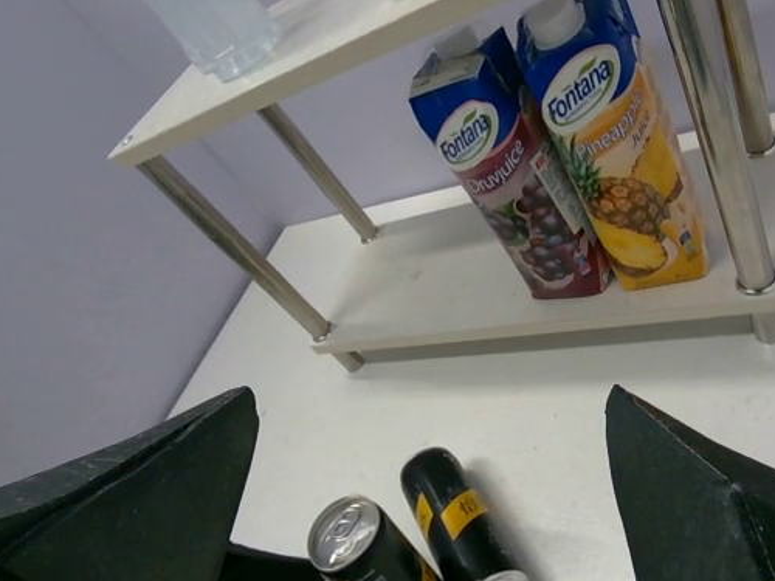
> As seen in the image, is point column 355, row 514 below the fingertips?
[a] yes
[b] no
[a]
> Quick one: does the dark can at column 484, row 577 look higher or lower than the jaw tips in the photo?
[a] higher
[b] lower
[b]
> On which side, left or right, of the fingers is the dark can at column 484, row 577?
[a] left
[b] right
[b]
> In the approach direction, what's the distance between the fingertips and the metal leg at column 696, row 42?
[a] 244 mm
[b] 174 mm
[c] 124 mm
[a]
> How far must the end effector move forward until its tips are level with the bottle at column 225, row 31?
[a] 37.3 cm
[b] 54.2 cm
[a]
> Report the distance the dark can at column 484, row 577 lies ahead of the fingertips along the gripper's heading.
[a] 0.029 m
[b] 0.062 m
[b]
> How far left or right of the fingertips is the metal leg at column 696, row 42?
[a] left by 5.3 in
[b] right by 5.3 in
[b]
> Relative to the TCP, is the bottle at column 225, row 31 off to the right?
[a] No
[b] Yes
[a]
